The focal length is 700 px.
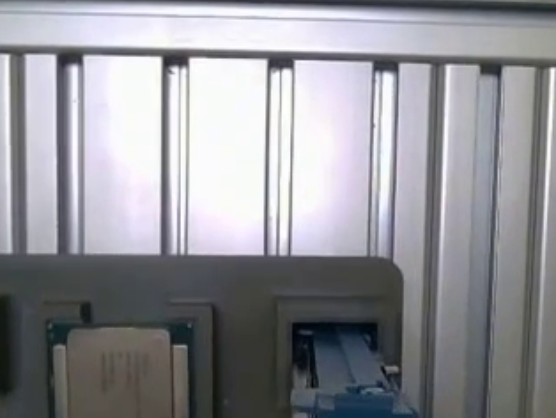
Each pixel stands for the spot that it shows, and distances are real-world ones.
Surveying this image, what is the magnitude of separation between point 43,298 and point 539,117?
7.76 inches

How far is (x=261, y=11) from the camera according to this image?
270 millimetres

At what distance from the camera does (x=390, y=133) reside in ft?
0.881

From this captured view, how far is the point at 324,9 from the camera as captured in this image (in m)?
0.271

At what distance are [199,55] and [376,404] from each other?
0.169 meters

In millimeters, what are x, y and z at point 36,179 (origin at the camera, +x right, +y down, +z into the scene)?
(-91, -11, 268)

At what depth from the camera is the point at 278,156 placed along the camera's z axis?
268 mm

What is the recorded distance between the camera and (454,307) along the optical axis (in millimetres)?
264

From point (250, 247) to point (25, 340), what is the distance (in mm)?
90

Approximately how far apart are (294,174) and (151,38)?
73 millimetres

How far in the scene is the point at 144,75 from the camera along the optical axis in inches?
10.58

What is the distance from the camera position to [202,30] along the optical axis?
269 millimetres

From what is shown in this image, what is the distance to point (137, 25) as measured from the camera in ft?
0.883

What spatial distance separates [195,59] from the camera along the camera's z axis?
26.9 centimetres

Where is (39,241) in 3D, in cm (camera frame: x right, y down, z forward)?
(-9.0, 1.3, 26.6)

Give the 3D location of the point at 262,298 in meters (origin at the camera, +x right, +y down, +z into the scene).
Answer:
(-0.006, 0.033, 0.257)

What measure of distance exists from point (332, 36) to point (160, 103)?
0.225ft

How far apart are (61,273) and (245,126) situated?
0.087 meters
